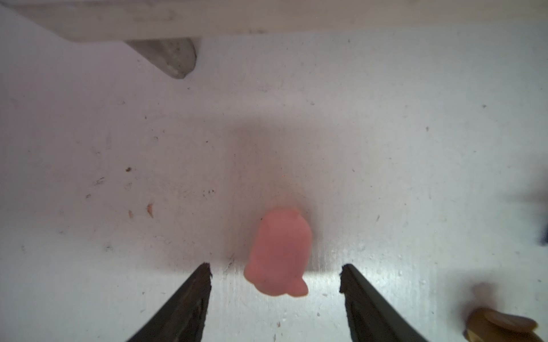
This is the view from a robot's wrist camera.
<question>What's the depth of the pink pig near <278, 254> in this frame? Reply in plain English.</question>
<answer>Approximately 95 mm.</answer>
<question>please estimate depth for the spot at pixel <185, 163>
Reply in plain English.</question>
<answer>Approximately 116 mm.</answer>
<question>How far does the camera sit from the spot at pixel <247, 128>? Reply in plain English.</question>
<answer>Around 115 mm.</answer>
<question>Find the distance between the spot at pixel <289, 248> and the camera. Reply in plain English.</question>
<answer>Somewhere near 95 mm.</answer>
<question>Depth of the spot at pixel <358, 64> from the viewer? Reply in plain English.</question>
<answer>Maybe 112 mm.</answer>
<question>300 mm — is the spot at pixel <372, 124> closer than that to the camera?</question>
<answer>Yes</answer>
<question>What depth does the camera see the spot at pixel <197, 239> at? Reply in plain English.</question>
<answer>About 119 mm.</answer>
